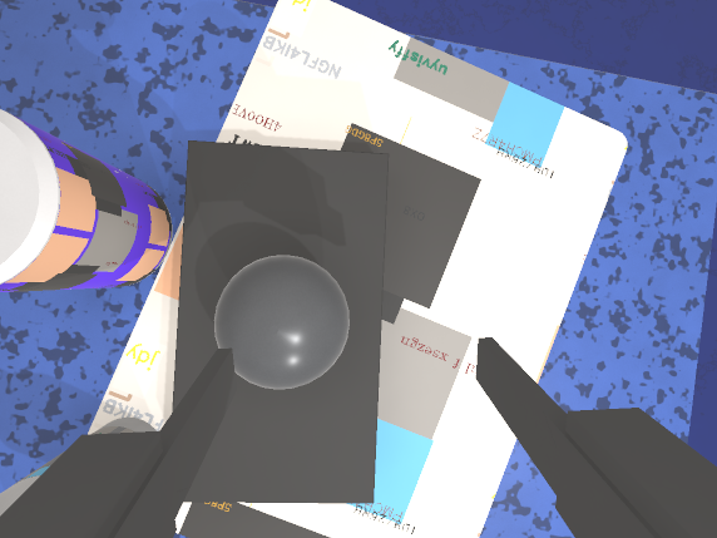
Distance of point column 151, row 47 from the lens?
(1) 15.5 centimeters
(2) 24.7 centimeters
(3) 39.5 centimeters
(4) 63.1 centimeters
2
Can you tell me which is farther away, the box @ column 324, row 228 or the ball @ column 282, row 321?
(1) the box
(2) the ball
1
Where along the depth axis is the can @ column 44, row 211, counting from the camera?
(1) 13.7 centimeters
(2) 7.1 centimeters
1
Along the viewing direction, how far away is point column 100, row 198?
(1) 16.6 centimeters
(2) 8.3 centimeters
1
Checking: how far is point column 385, row 63 from my camera right now?
(1) 56.1 centimeters
(2) 25.9 centimeters
2
What's the depth to point column 675, row 202?
(1) 27.3 centimeters
(2) 42.8 centimeters
1
